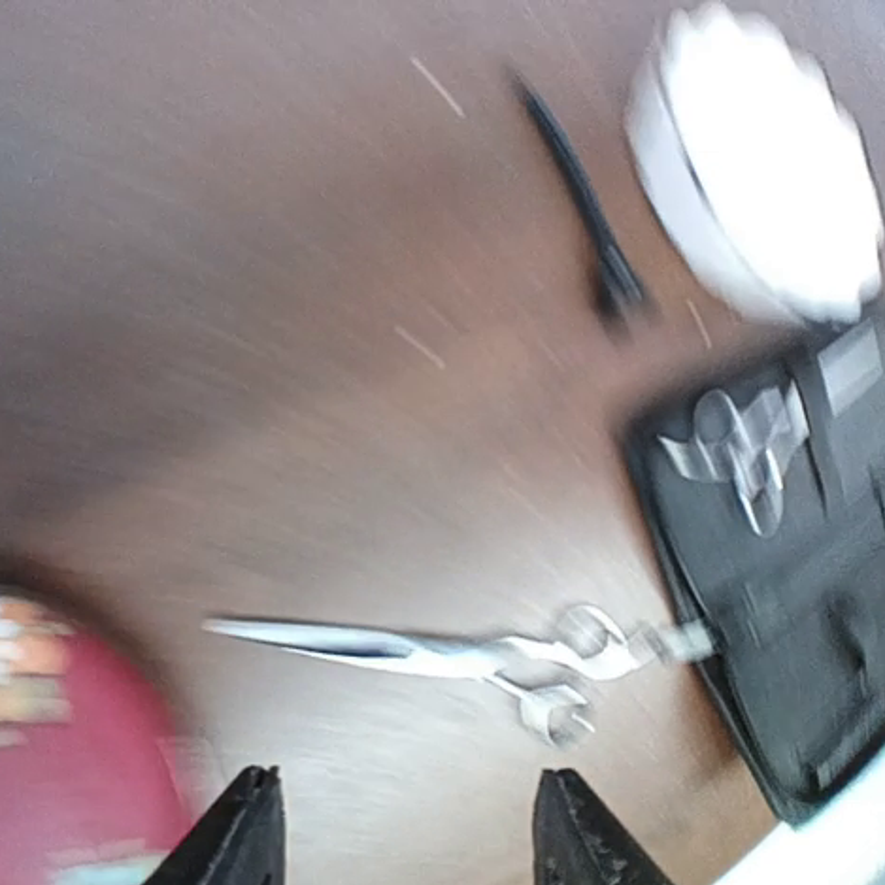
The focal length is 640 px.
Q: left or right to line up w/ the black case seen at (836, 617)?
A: right
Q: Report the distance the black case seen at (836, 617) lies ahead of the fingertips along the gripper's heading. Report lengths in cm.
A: 14.6
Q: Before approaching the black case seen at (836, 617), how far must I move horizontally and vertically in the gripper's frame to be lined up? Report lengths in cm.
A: right 21.3 and down 8.7
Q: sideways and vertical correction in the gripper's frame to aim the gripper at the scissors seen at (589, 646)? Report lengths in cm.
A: right 7.4 and down 8.1
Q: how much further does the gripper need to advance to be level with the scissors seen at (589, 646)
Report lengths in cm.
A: 13.3
